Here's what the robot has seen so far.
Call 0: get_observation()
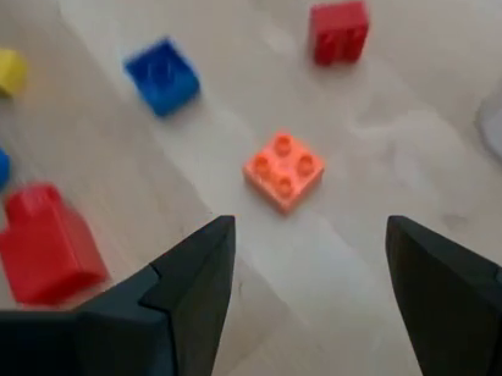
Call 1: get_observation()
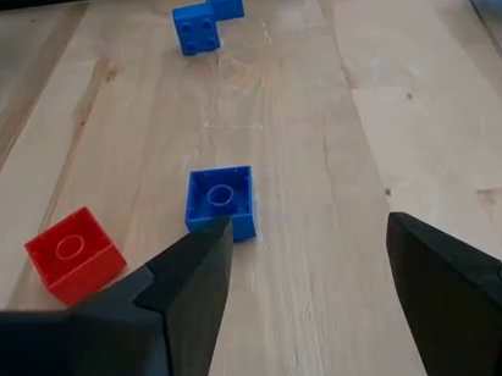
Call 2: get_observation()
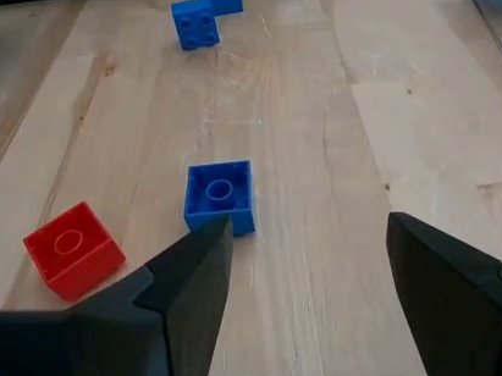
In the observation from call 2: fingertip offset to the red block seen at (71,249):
left 10.7 centimeters / down 4.9 centimeters / forward 6.4 centimeters
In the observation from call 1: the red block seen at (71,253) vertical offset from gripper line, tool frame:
down 5.1 centimeters
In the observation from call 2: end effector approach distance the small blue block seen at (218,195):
8.5 centimeters
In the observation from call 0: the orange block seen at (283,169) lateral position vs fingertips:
left 0.5 centimeters
